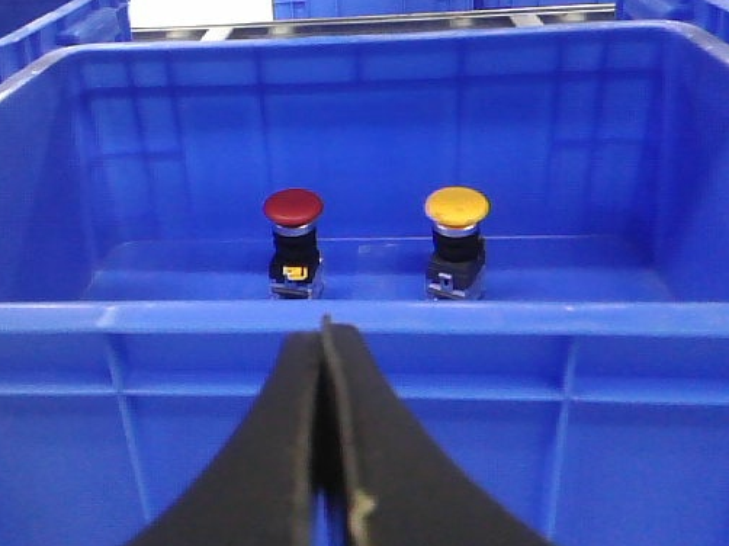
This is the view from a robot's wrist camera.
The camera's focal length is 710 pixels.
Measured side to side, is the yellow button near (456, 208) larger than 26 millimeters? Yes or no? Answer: yes
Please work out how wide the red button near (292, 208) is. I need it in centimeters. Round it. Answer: roughly 4 centimeters
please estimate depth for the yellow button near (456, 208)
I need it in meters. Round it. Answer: roughly 0.44 meters
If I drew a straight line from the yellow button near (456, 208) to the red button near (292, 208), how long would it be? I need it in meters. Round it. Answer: roughly 0.10 meters
